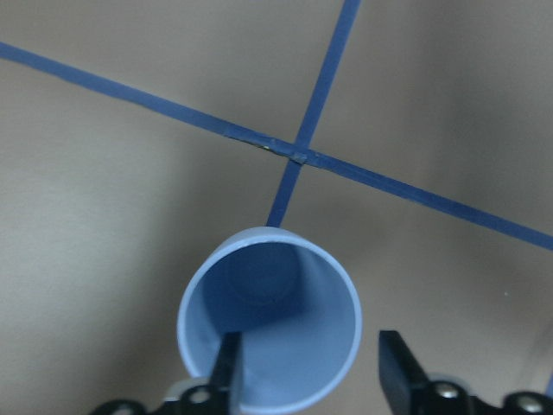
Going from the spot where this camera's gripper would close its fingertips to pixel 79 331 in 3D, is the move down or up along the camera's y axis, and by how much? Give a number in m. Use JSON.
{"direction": "down", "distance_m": 0.025}

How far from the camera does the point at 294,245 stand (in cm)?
27.2

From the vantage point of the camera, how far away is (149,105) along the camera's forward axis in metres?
0.259

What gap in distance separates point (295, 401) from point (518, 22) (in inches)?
11.12

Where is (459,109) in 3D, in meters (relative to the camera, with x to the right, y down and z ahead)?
(0.125, -0.069, 0.276)

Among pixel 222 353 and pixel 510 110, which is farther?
pixel 510 110

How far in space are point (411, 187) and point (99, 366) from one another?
0.810 feet

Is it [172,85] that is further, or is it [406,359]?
[172,85]

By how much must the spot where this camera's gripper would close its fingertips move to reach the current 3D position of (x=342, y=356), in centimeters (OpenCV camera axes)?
(1.7, 1.1, 2.6)

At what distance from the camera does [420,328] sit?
0.949 feet

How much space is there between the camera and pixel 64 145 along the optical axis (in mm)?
257

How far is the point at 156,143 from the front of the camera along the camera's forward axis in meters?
0.262

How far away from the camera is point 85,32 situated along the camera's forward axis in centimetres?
25.2

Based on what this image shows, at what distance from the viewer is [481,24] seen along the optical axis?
272mm

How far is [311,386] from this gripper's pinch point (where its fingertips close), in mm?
35

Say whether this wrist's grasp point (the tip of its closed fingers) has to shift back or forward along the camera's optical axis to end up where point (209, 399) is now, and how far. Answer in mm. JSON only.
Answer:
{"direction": "back", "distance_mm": 41}

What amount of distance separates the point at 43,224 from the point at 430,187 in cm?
26.1

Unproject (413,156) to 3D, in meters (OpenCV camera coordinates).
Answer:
(0.093, -0.036, 0.277)

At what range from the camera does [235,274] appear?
27.0 cm

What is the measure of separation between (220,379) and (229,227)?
14.9 cm

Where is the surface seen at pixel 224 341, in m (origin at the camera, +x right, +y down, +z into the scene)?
(-0.021, 0.051, 0.154)

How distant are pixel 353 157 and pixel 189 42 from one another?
13.1 centimetres

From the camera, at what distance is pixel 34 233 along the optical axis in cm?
26.1

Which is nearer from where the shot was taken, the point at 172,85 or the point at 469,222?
the point at 172,85

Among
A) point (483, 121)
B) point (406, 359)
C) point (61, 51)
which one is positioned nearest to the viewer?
point (406, 359)

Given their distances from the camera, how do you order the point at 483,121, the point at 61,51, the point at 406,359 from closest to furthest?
the point at 406,359 < the point at 61,51 < the point at 483,121
